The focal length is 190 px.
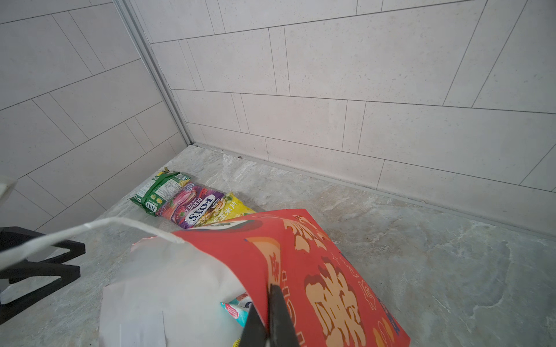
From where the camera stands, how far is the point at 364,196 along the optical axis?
48.3 centimetres

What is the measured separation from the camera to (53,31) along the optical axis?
492 millimetres

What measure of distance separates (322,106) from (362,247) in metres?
0.31

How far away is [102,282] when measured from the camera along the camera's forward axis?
1.485 feet

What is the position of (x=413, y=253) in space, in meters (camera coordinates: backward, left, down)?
(-0.373, -0.279, 0.120)

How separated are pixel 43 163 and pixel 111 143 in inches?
6.59

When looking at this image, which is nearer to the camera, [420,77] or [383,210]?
[420,77]

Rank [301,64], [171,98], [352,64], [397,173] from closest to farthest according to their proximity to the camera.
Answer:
[352,64], [301,64], [397,173], [171,98]

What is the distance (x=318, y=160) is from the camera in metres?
0.56

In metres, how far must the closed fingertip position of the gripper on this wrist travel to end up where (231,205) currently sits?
0.40

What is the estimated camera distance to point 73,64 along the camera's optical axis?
53.5 centimetres

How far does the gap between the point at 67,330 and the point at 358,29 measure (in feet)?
2.52

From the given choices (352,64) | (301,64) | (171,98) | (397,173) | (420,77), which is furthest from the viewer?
(171,98)

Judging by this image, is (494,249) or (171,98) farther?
(171,98)

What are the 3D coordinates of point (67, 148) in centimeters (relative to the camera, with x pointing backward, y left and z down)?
(-57.1, 58.8, -10.7)

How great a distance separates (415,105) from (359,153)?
144mm

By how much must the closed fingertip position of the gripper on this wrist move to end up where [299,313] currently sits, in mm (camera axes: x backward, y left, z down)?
(-2, -17, 8)

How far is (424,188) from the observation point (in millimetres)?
446

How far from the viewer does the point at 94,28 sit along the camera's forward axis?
0.55 metres

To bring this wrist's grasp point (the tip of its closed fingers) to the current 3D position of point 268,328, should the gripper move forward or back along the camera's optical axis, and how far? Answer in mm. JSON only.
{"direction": "back", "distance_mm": 21}

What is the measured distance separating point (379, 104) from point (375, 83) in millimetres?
39

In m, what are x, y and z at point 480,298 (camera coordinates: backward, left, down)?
(-0.308, -0.338, 0.166)

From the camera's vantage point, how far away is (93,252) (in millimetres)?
521

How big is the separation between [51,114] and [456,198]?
1.02 meters

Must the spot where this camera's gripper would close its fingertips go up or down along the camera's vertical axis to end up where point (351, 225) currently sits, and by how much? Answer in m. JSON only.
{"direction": "down", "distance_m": 0.033}

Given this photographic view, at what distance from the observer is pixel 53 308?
43.0 cm

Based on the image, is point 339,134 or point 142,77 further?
point 142,77
